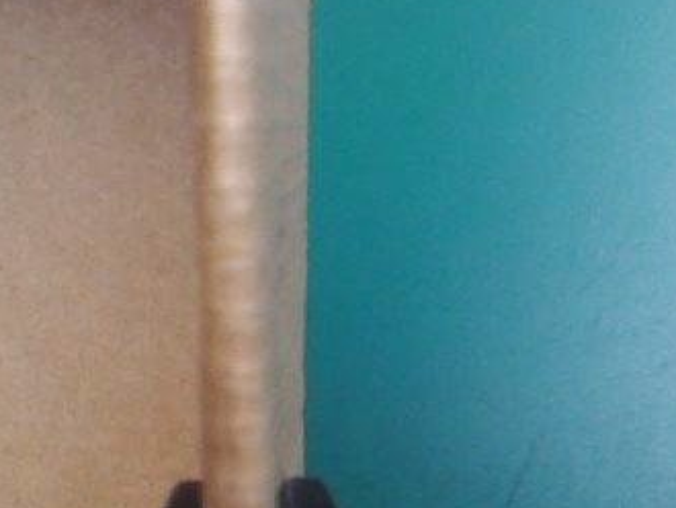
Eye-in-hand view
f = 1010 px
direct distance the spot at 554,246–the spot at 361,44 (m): 0.146
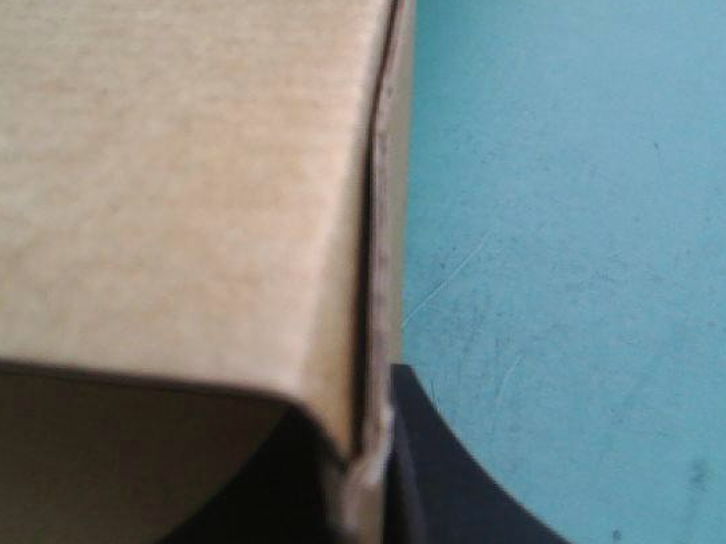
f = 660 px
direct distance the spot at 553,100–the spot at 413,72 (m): 0.071
